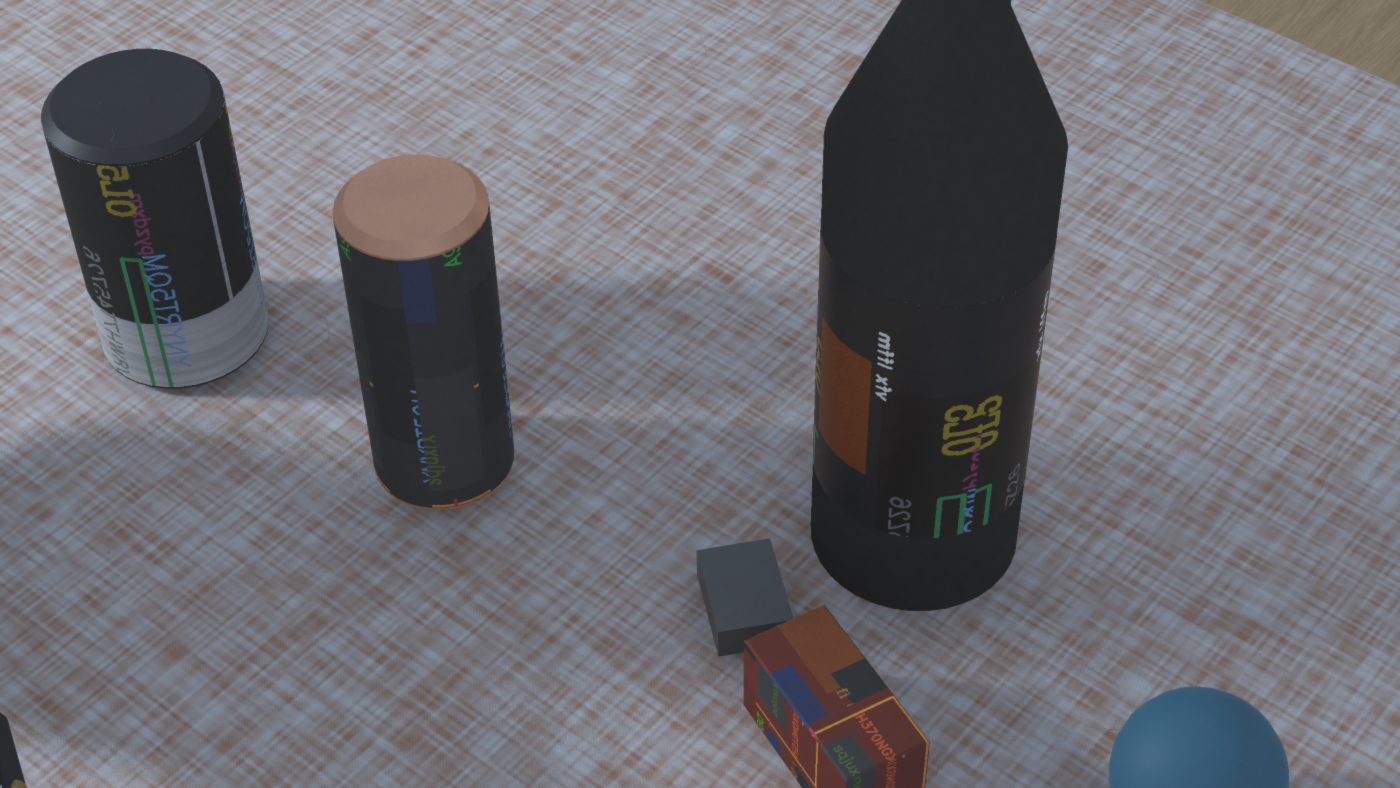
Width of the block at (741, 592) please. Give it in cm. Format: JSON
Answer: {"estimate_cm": 2.9}
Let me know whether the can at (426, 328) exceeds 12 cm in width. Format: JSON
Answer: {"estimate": false}
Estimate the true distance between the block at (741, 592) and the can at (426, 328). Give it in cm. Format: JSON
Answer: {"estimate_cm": 14.4}
